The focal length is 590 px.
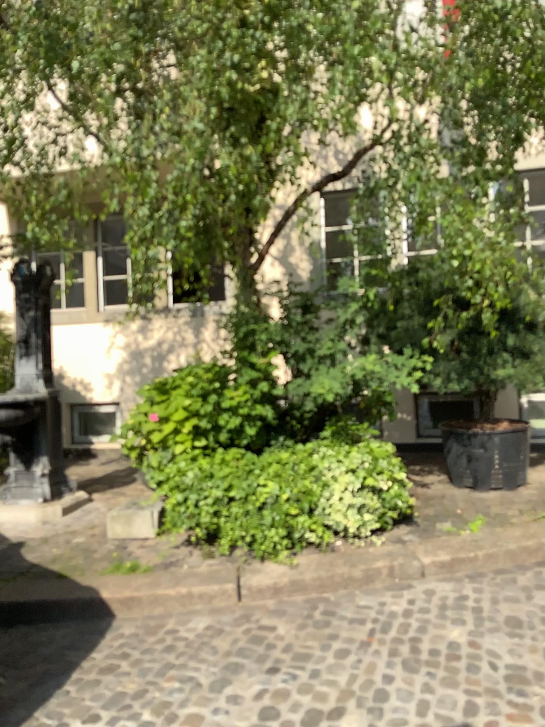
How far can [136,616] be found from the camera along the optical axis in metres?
3.22

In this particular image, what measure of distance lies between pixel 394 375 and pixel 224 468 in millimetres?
1472

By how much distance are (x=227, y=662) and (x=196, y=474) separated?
1.36 metres

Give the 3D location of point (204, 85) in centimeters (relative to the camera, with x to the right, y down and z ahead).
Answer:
(-36, -143, 309)

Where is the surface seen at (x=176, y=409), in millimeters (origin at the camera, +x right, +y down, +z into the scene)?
(-691, 337, 4211)

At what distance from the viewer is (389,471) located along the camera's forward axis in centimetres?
404

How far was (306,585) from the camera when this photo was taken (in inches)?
136

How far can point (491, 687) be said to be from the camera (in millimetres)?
2350

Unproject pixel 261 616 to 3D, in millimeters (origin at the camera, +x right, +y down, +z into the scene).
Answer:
(-65, 1332, 3109)

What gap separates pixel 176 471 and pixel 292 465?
773 millimetres

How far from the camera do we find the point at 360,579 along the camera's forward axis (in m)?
3.50

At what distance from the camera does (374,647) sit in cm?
273

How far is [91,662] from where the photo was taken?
2.77 m

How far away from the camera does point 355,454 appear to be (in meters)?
3.89

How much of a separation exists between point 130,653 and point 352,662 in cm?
104

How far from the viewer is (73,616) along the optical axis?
3318mm
